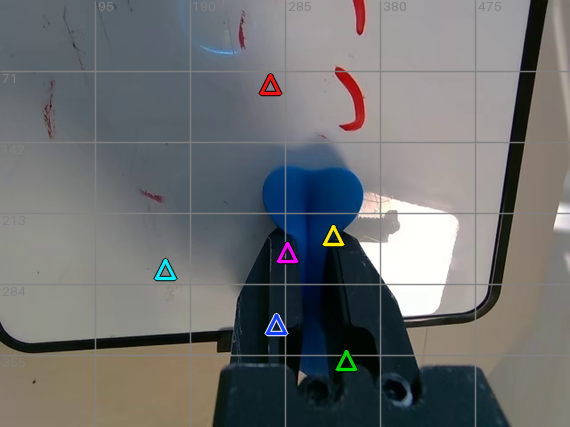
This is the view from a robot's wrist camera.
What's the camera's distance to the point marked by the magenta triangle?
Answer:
99 mm
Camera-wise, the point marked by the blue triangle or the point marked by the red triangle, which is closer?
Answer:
the point marked by the blue triangle
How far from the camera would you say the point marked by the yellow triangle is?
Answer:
107 mm
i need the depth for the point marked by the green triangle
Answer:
83 mm
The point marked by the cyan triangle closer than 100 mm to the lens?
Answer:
no
